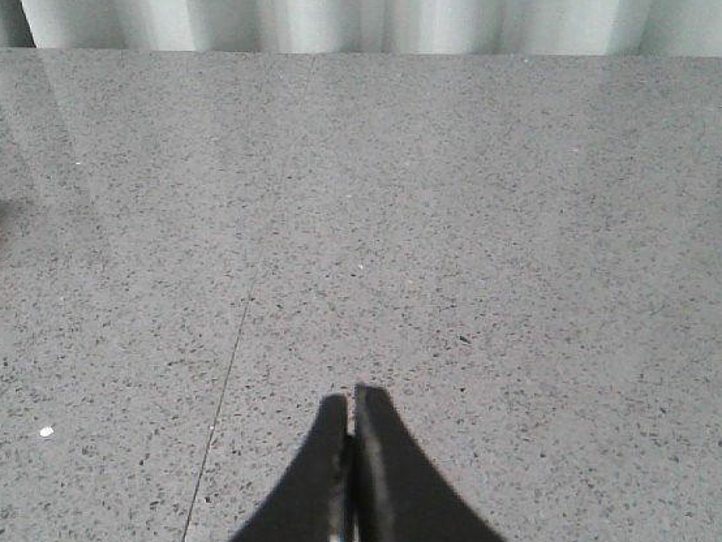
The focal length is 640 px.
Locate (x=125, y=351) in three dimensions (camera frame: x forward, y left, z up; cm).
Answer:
(34.2, 12.6, -4.3)

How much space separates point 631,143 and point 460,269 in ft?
0.661

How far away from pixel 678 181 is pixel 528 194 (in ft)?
0.352

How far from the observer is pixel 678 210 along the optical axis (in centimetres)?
43.4

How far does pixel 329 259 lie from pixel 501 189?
13.9cm

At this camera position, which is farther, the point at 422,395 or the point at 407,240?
the point at 407,240

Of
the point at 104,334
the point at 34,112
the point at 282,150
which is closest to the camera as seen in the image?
the point at 104,334

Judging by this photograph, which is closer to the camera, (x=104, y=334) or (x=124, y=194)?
(x=104, y=334)

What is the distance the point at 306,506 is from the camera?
7.7 centimetres

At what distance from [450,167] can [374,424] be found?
39.1 centimetres

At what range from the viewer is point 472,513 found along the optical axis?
0.249 ft

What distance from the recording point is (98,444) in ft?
0.987

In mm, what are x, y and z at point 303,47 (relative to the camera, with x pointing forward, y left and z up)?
(628, 57, 219)

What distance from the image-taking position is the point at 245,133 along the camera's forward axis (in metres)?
0.507

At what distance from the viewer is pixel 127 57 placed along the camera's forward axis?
60.8 cm

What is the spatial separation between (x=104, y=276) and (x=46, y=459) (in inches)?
4.83

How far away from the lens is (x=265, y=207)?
1.427 ft

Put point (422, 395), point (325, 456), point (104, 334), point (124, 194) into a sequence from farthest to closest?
point (124, 194) > point (104, 334) > point (422, 395) > point (325, 456)

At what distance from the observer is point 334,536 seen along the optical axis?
7.1 cm

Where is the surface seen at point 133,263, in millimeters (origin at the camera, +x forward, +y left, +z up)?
(393, 140, 4)

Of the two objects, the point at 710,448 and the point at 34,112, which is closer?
the point at 710,448

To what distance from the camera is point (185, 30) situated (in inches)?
23.74

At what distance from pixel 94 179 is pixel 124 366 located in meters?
0.184
